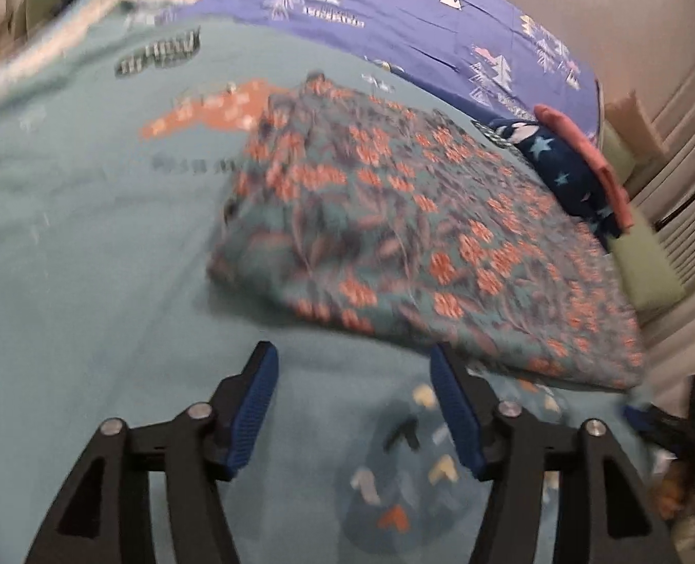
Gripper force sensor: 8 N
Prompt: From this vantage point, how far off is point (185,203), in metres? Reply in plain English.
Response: The distance from the camera to point (185,203) is 0.157 m.

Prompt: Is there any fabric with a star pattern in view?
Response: Yes, there is.

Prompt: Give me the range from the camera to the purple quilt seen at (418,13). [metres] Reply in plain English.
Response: From the look of it, the purple quilt seen at (418,13) is 0.689 m from the camera.

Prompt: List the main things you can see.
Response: I can see a folded floral cloth, a blue-green printed sheet, a purple patterned fabric, some cushions or folded fabrics, a curtain and black gripper fingers.

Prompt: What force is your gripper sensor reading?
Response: It reads 8 N.

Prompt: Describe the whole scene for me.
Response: My gripper is over what looks like a bed covered with a blue-green printed sheet, with a floral cloth lying in front of it. Behind the cloth are a purple patterned fabric and a dark blue item with stars, with green and tan cushion-like items and a pale curtain off to the right. The view is tilted and a little blurry.

